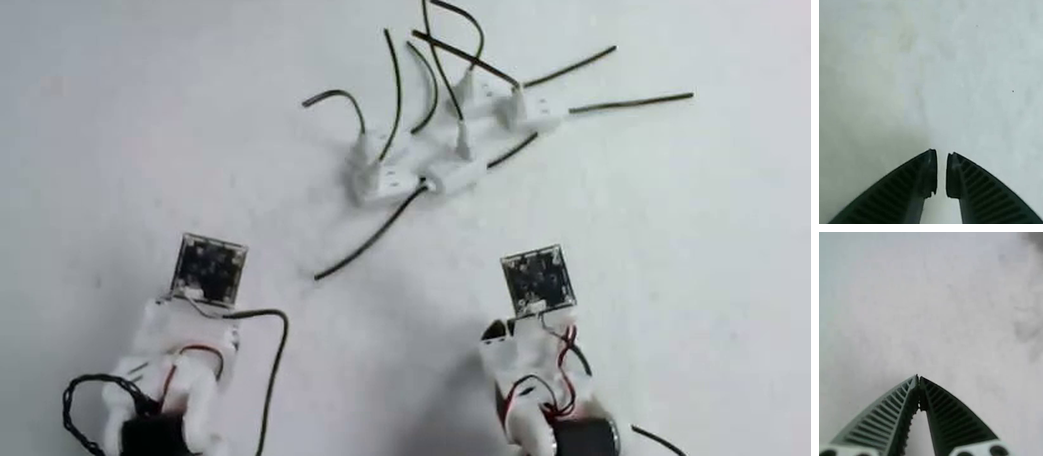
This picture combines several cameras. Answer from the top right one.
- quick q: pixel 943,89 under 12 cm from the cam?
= no
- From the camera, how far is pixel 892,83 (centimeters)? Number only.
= 16.2
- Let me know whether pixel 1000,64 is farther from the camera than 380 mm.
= no
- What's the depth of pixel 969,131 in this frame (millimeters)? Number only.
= 155
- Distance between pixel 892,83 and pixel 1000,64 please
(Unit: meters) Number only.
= 0.060
